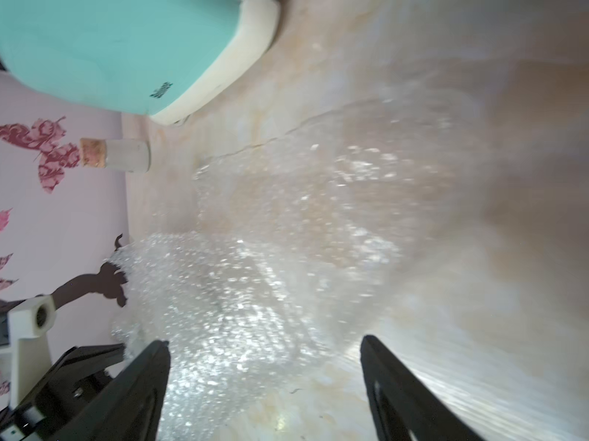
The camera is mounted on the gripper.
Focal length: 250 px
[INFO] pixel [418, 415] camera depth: 7.2 centimetres.
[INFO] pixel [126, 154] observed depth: 43.9 centimetres.
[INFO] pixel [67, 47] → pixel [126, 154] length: 29.3 centimetres.
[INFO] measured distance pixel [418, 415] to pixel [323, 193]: 13.9 centimetres.
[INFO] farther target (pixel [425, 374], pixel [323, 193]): Pixel [323, 193].
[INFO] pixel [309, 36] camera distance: 19.1 centimetres.
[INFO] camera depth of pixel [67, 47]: 18.0 centimetres.
